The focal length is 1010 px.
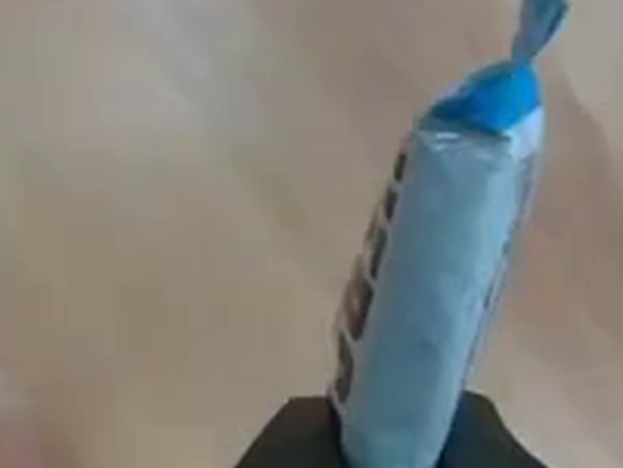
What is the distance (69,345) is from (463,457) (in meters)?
0.07

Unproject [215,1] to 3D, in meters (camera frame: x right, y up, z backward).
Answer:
(-0.013, 0.031, -0.139)

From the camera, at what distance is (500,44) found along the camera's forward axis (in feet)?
0.46

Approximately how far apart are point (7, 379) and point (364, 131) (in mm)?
62

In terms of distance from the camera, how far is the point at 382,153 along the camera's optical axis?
0.14 m

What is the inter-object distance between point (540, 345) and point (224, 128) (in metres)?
0.06

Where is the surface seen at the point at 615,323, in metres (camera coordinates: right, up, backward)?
(0.044, -0.013, -0.145)

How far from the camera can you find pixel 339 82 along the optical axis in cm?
14.0

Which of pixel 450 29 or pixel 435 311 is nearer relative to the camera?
pixel 435 311

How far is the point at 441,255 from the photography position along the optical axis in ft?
0.26

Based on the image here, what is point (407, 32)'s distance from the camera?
14.0cm

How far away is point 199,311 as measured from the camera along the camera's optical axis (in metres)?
0.14

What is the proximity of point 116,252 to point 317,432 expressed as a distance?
58 mm

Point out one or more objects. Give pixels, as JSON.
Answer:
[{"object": "blue-and-white packet", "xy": [432, 230]}]

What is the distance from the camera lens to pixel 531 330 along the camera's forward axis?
0.476 feet

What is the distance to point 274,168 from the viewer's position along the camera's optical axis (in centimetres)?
14.2
